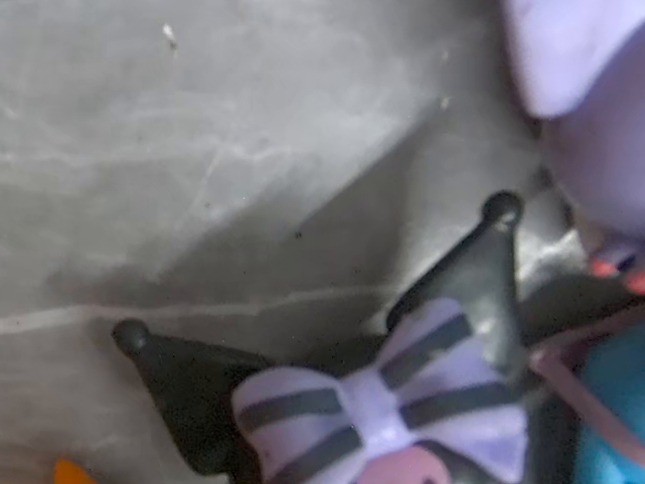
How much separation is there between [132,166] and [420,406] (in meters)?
0.050

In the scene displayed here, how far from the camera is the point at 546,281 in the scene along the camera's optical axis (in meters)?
0.120

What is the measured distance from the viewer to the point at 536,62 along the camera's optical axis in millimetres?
92

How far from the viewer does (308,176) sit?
0.344ft

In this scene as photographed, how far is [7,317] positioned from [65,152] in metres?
0.025

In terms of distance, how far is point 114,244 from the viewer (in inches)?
3.84

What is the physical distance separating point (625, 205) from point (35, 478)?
90 mm

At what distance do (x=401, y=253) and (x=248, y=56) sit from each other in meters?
0.037

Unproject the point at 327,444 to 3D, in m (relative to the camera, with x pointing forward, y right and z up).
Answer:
(0.079, 0.000, -0.022)

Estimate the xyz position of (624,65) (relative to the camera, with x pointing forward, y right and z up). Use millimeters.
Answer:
(92, 31, 18)

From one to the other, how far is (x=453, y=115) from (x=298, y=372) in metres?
0.046

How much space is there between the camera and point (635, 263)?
98 mm

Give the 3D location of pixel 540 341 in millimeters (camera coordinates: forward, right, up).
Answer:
(122, 32, -16)

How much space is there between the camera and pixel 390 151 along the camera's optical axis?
0.108 meters

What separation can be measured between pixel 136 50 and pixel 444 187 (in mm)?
50

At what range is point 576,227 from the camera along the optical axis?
0.388 feet

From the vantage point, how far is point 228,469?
9.1 centimetres

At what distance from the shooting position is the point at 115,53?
9.3 centimetres
